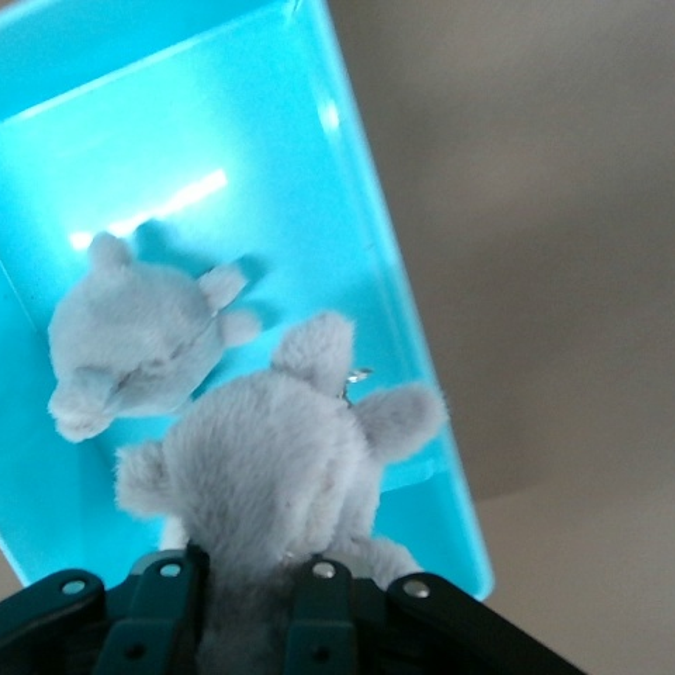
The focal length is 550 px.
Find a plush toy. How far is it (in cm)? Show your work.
Pixel: (141, 331)
Edge pixels: (49, 326), (211, 368)
Size in the image = √((211 − 49)² + (368 − 326)²) = 167 px
True size ≈ 8.9 cm
Depth = focal length × true size ÷ size in the image = 550 × 8.9 ÷ 167 = 29.3 cm
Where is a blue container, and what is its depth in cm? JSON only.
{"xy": [62, 120], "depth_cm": 30.9}
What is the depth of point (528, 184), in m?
0.301
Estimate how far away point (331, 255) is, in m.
0.322
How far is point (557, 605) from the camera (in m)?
0.394
